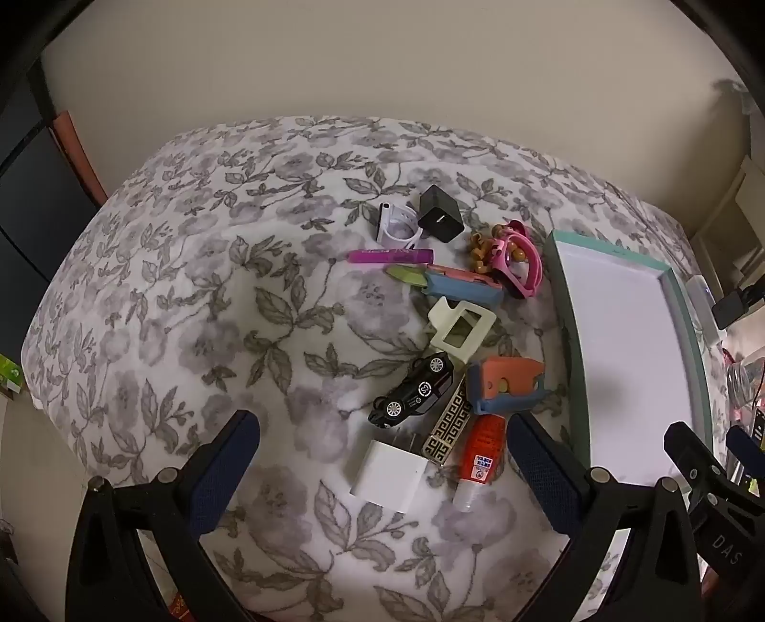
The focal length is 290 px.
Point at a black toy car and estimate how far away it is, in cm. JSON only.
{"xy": [429, 379], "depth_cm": 20.2}
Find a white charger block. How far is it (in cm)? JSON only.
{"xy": [388, 476], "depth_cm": 17.6}
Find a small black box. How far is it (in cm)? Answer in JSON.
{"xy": [439, 215], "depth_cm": 26.9}
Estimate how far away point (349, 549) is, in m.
0.17
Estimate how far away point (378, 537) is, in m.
0.18
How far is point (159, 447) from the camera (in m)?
0.20
